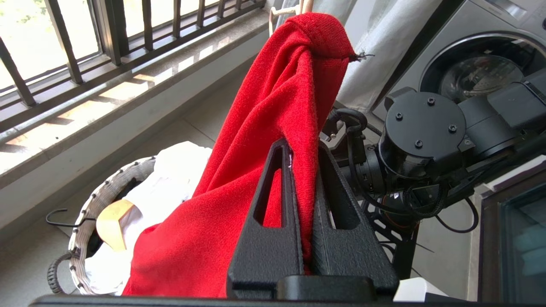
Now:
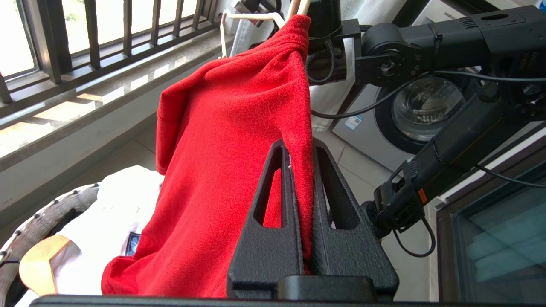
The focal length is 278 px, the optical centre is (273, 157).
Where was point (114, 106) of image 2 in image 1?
[165, 86]
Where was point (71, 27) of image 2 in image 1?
[128, 10]
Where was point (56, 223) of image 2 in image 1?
[121, 189]
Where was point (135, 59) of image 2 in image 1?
[183, 40]
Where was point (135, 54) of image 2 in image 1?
[183, 36]
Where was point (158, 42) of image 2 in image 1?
[204, 24]
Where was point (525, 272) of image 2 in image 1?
out of view
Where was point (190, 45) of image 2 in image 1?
[233, 26]
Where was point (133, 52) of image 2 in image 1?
[181, 34]
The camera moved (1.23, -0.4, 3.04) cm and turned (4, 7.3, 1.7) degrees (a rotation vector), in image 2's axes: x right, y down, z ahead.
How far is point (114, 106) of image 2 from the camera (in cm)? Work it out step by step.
In image 1: (165, 86)
Lens distortion: small
With the camera's turn undone = (165, 86) rotated by (-4, -7.3, -1.7) degrees = (122, 107)
Disparity in x = 122 - 114 = 8 px, too small to triangulate
Depth: about 91.8 cm
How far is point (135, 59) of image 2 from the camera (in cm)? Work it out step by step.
In image 1: (183, 40)
Lens distortion: small
With the camera's turn undone = (183, 40) rotated by (-4, -7.3, -1.7) degrees = (142, 60)
Disparity in x = 142 - 135 = 7 px, too small to triangulate
Depth: about 100.9 cm
